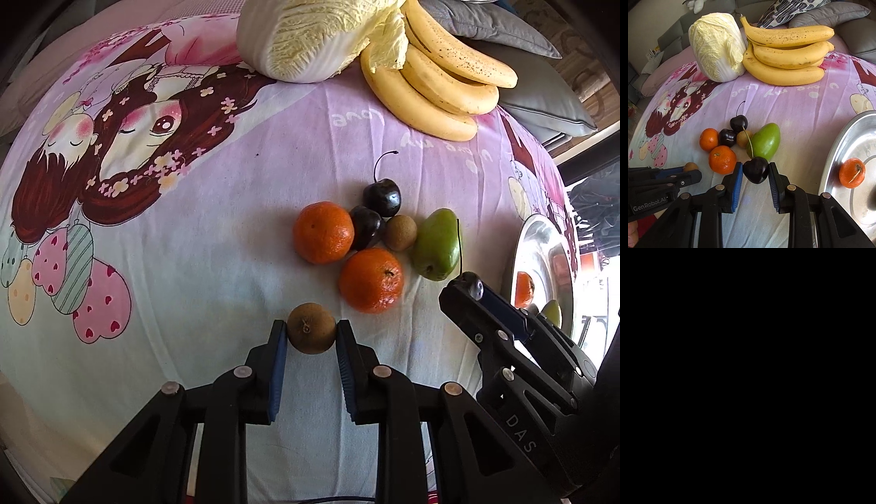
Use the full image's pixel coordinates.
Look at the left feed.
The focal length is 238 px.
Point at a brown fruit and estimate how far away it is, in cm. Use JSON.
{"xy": [311, 334], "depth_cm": 11.1}
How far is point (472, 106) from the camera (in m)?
0.15
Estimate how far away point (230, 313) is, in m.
0.14
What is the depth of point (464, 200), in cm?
18.6
